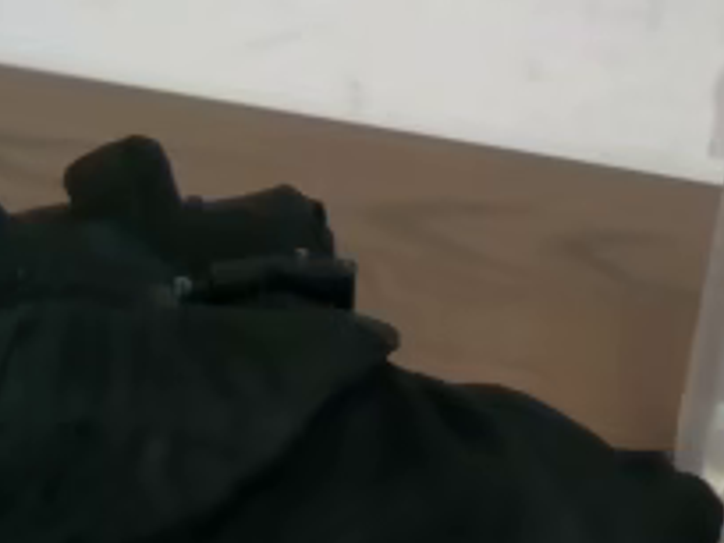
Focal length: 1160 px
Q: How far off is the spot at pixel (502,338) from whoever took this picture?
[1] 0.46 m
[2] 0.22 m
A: 1
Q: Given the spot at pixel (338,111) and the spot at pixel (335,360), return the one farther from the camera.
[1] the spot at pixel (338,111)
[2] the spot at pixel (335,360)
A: 1
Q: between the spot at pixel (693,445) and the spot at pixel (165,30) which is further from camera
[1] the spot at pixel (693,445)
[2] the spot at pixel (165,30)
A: 2
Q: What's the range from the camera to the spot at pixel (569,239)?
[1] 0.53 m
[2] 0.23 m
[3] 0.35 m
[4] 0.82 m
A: 1
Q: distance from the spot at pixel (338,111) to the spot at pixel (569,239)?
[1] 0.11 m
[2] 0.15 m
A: 2
